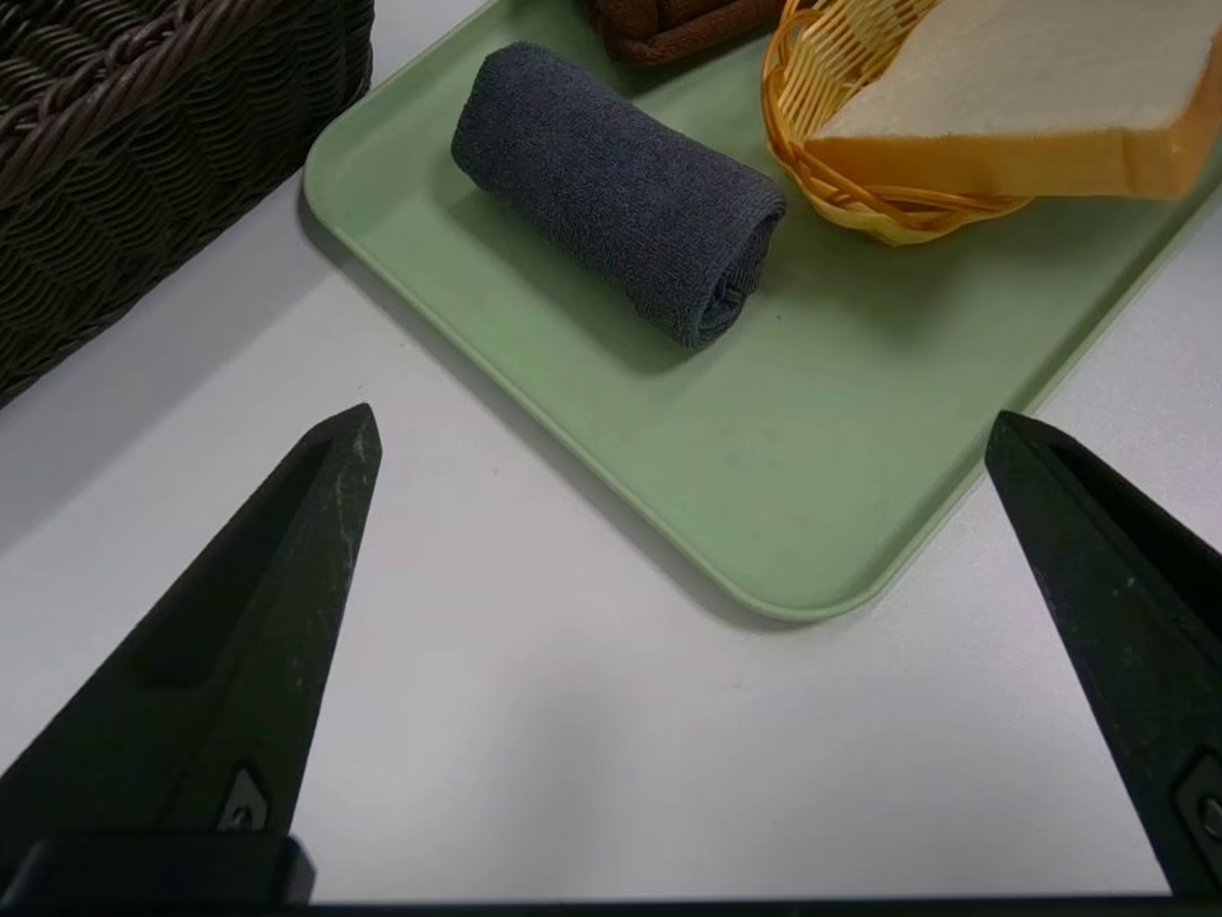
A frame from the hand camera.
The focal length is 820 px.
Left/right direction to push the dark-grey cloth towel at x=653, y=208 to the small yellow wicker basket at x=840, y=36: right.
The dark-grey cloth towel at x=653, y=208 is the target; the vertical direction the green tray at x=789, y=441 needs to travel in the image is up.
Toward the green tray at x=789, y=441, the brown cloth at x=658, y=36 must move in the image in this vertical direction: down.
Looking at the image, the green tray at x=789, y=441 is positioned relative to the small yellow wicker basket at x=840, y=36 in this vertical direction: down.
